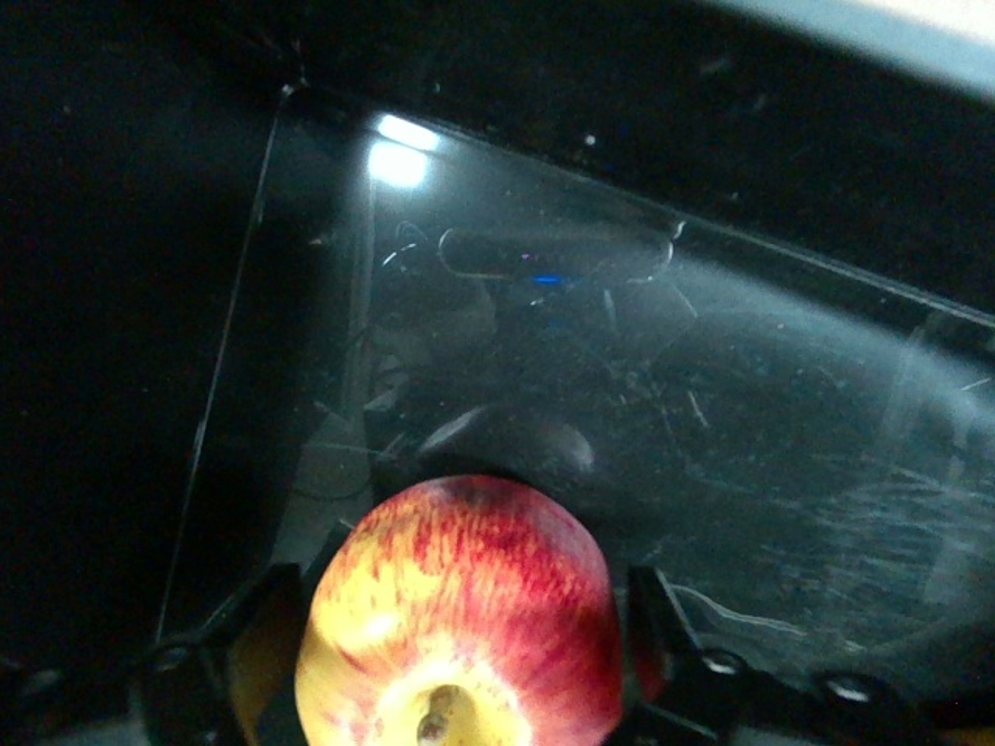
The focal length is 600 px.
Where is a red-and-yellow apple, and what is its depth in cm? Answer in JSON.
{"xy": [464, 620], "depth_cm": 10.9}
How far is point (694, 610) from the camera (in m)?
0.17
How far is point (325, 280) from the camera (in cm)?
16.2
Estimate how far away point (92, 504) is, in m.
0.14
